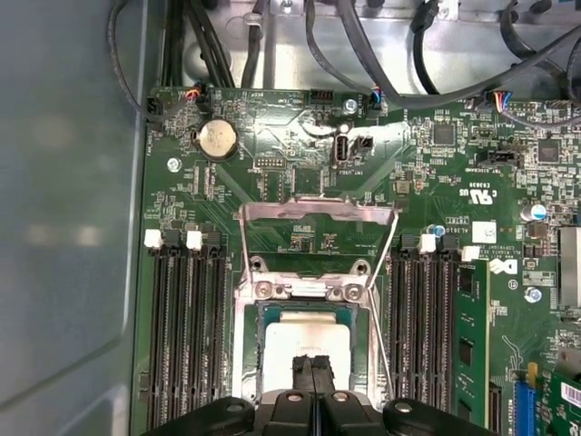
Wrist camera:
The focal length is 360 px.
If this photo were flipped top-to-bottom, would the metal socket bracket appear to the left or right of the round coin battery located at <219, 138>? right
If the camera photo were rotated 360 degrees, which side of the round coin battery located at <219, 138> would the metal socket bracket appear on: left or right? right
